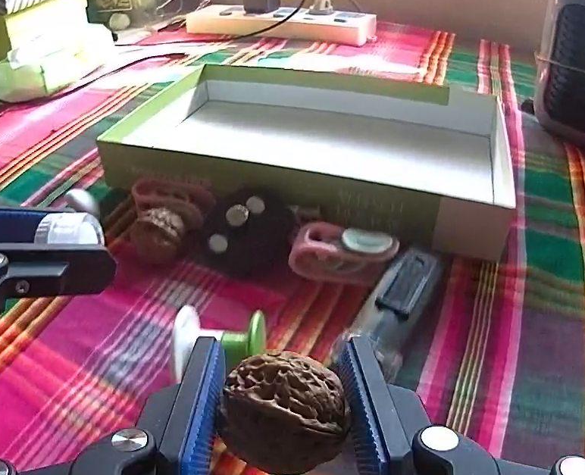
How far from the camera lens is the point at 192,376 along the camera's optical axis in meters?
0.097

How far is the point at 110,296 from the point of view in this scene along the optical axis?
21.3 centimetres

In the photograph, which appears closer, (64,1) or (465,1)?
(64,1)

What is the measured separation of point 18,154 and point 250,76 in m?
0.205

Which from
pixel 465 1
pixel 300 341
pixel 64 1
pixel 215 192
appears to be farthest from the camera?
pixel 465 1

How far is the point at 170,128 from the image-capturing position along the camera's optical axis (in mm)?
340

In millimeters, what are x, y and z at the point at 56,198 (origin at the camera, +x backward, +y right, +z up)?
(-282, -157, 26)

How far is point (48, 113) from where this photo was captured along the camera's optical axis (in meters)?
0.399

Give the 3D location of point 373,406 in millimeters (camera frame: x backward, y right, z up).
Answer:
(-88, 16, -34)

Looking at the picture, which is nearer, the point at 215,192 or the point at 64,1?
the point at 215,192

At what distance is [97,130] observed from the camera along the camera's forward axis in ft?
1.182

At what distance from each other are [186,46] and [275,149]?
30.9 centimetres

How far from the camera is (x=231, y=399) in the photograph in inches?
3.95

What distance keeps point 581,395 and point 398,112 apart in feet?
0.807

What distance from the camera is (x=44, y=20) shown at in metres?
0.494

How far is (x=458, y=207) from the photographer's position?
21.3 centimetres

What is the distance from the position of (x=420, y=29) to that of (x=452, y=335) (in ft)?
1.737

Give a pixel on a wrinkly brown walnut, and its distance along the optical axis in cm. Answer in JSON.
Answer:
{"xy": [286, 411], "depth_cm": 9.6}
